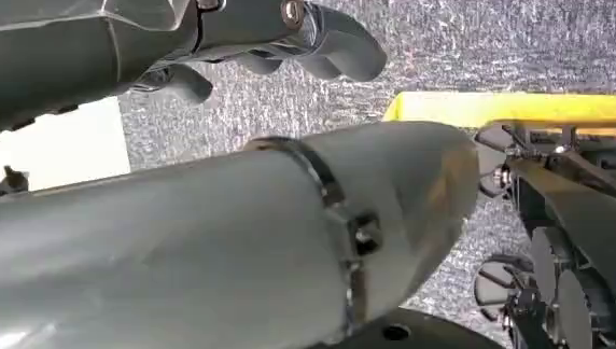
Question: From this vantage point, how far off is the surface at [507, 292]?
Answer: 56 cm.

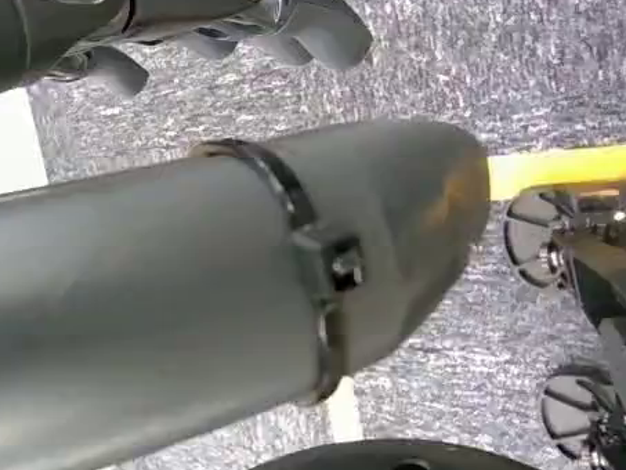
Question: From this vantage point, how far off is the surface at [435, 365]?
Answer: 64 cm.

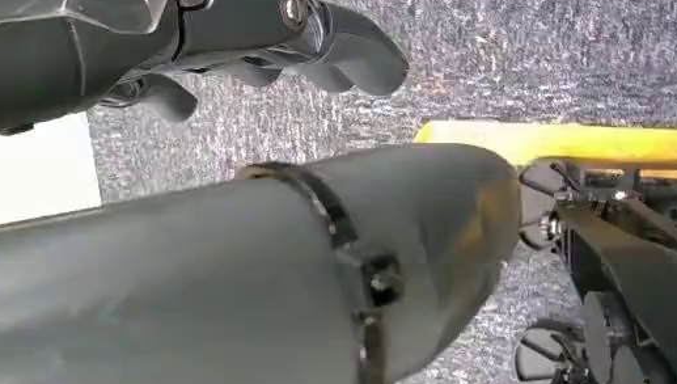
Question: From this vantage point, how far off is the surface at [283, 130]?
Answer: 70 cm.

